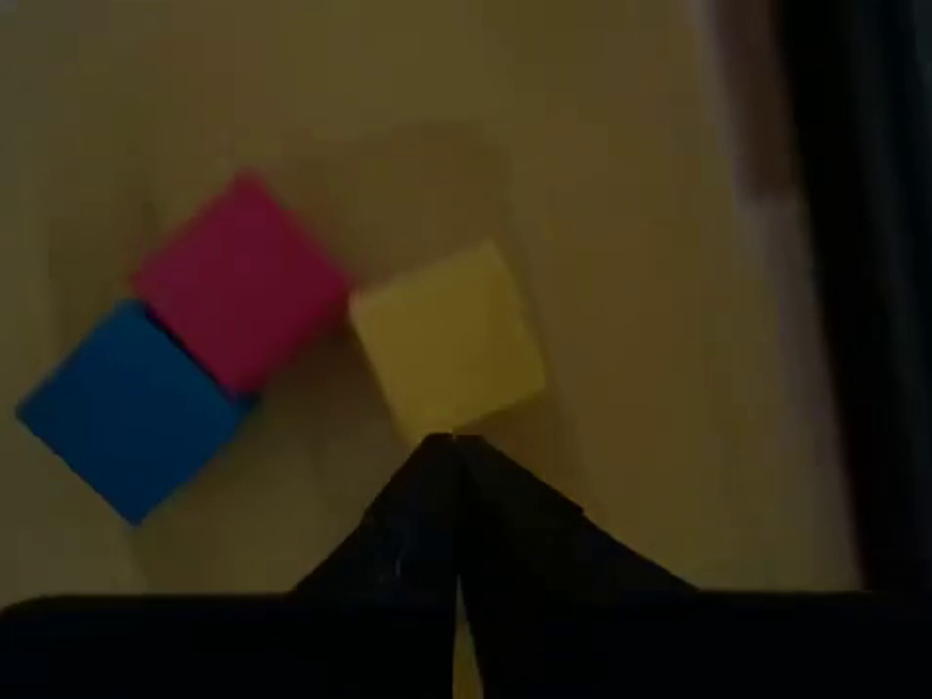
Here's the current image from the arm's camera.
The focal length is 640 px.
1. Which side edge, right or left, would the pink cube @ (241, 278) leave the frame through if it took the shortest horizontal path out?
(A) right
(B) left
B
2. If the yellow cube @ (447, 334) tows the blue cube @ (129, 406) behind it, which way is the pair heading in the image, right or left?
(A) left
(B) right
B
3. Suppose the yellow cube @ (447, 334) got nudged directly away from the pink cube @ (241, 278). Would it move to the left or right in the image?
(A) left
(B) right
B
